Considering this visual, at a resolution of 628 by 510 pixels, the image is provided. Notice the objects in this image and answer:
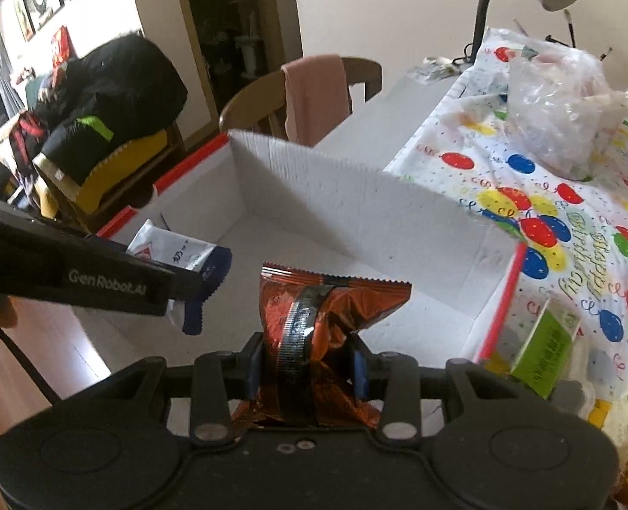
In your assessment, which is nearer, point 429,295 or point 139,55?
point 429,295

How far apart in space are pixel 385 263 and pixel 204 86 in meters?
2.038

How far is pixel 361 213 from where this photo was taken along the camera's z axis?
0.262 metres

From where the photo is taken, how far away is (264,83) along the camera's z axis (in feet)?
1.905

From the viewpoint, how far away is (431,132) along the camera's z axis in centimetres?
43.1

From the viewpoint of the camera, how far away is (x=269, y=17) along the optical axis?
6.592 feet

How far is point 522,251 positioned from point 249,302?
22.9 centimetres

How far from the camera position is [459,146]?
42.1 centimetres

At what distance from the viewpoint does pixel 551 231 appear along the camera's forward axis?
1.019ft

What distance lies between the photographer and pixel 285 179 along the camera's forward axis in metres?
0.289

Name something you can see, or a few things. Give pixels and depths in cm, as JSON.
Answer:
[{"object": "red foil snack packet", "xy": [314, 316], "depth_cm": 12.2}, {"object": "green carton", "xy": [545, 351], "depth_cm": 20.9}]

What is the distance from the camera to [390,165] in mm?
399

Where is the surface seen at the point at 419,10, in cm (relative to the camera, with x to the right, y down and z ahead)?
(30.4, -70.4, 68.3)

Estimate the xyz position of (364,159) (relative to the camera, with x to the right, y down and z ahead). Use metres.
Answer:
(0.069, -0.130, 0.419)

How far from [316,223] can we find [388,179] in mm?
100

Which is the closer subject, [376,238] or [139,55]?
[376,238]

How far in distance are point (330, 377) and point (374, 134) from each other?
42.7 centimetres
